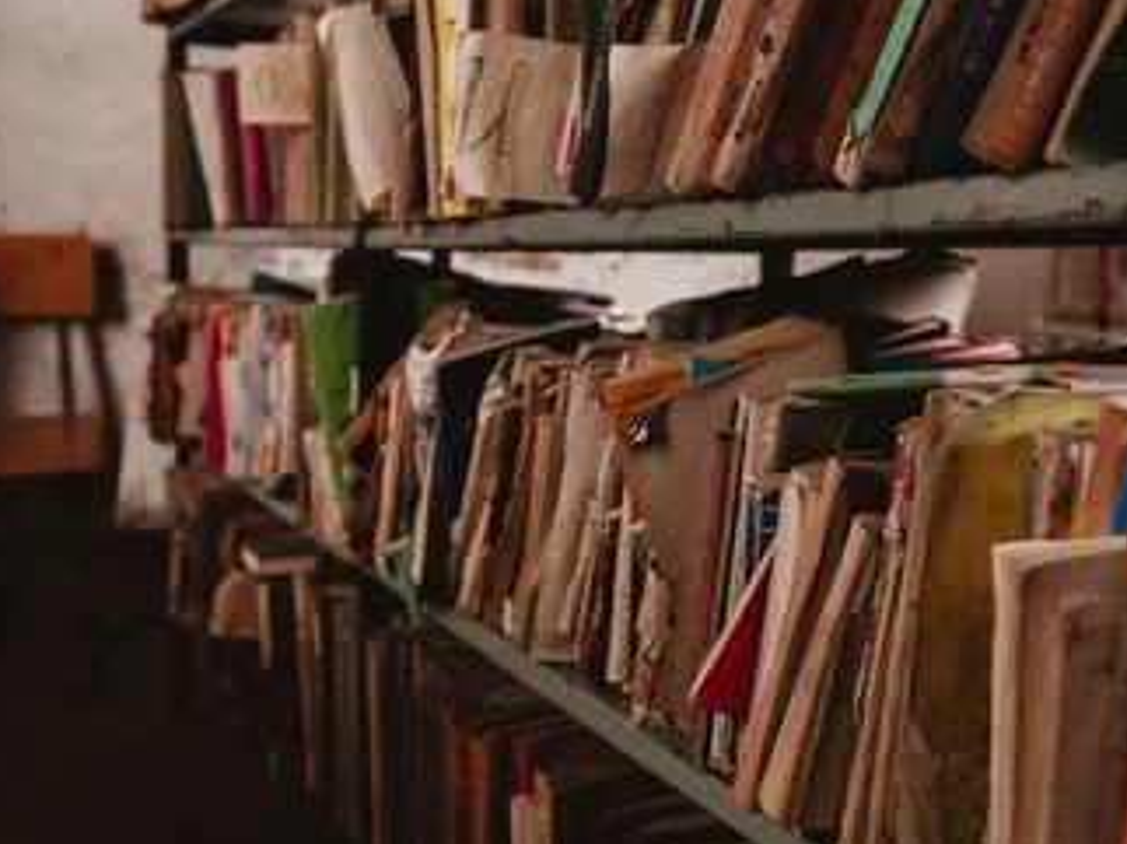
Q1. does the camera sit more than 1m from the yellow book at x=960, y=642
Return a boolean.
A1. false

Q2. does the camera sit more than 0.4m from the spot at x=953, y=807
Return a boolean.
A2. true

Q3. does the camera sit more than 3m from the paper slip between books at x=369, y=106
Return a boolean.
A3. false

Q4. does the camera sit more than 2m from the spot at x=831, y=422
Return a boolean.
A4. false

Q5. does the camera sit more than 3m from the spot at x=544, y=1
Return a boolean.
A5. false

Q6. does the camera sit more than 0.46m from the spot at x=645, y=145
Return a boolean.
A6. true

